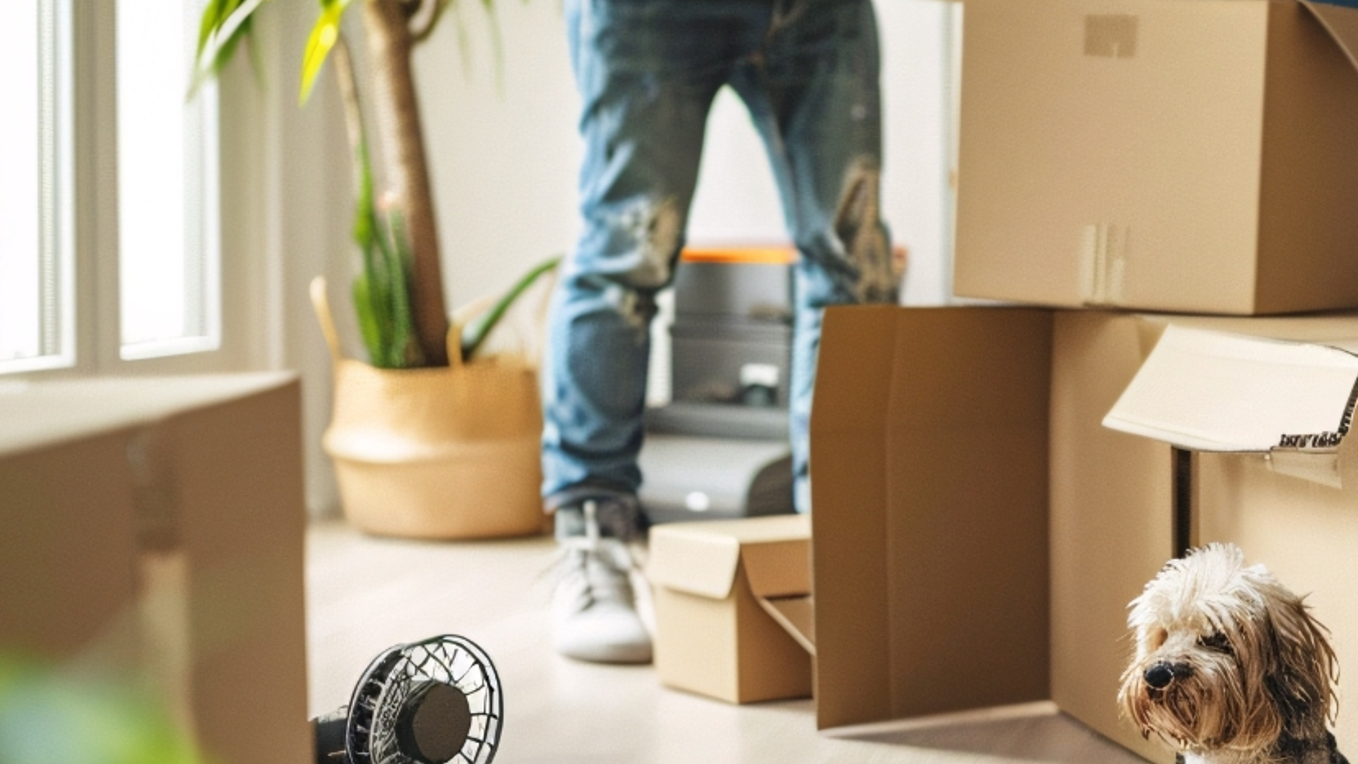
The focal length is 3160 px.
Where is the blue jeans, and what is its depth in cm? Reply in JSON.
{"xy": [661, 176], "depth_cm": 384.6}
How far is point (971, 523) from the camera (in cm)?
354.5
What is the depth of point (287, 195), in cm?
530.3
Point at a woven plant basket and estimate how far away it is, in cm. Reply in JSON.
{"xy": [433, 443], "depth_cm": 482.7}
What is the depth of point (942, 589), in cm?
354.3
